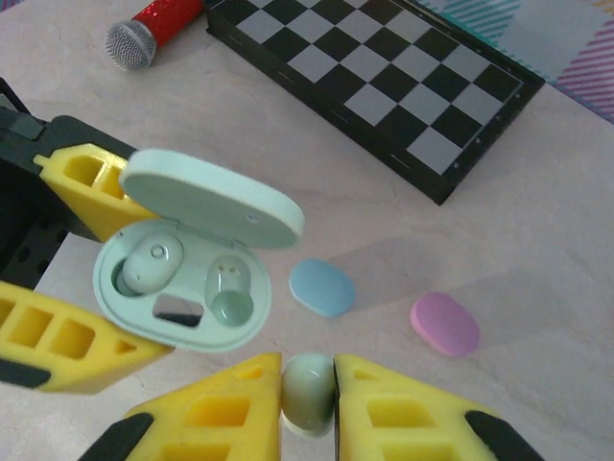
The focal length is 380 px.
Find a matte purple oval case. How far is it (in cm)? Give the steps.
Location: (442, 322)
Edge pixels: (429, 344), (463, 306)
Size in pixels = sqrt((463 - 429)^2 + (344 - 306)^2) = 51 px
True size: about 4.4 cm
Distance from the camera = focal length * true size / size in pixels = 380 * 4.4 / 51 = 32.8 cm
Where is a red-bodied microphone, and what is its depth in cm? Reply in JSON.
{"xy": [132, 40], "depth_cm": 40.4}
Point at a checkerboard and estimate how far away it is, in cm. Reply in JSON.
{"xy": [418, 91], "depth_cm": 39.4}
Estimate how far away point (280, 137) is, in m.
0.413
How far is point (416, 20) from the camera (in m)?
0.434
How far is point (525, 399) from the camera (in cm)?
31.9
